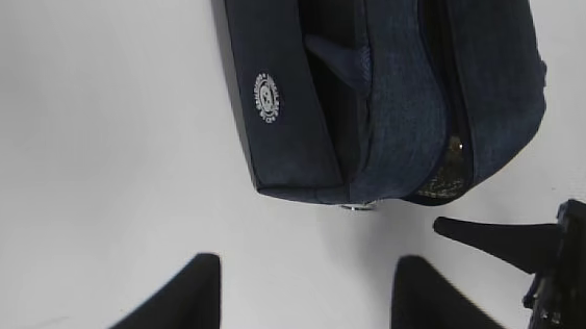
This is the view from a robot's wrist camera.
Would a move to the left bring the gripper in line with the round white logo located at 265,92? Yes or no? yes
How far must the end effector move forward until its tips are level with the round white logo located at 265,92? about 8.4 inches
